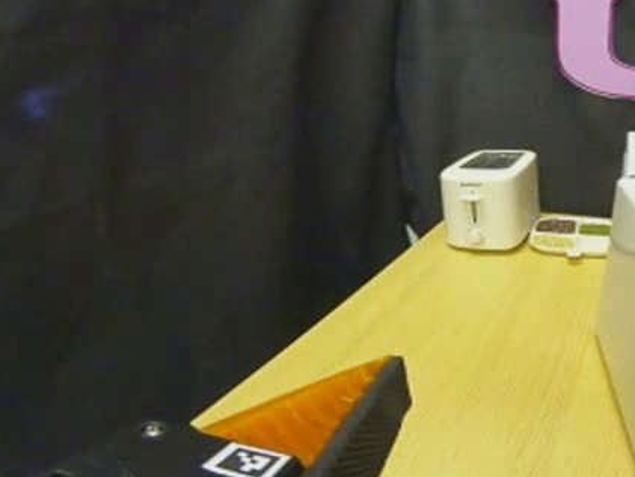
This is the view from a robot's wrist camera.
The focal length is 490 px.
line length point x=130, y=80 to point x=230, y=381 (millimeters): 576
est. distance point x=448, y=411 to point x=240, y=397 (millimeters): 234
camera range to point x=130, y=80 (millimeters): 632
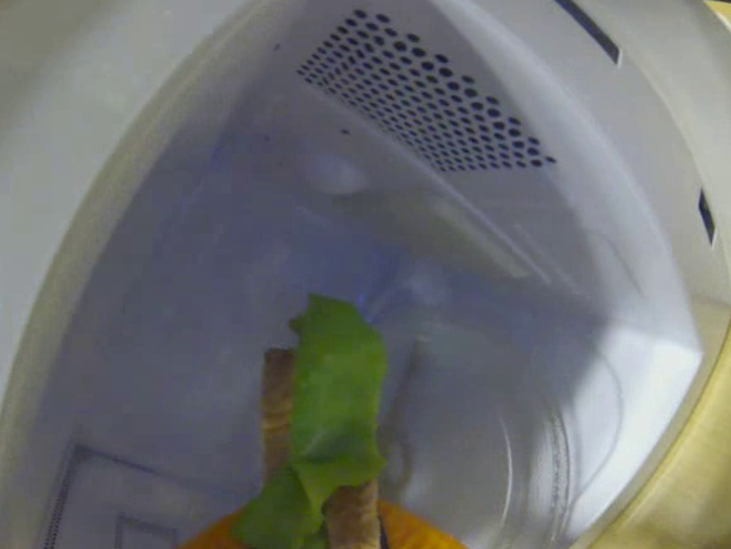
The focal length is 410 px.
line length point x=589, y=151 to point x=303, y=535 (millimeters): 122
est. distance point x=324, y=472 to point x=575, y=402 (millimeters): 119
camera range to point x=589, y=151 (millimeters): 75
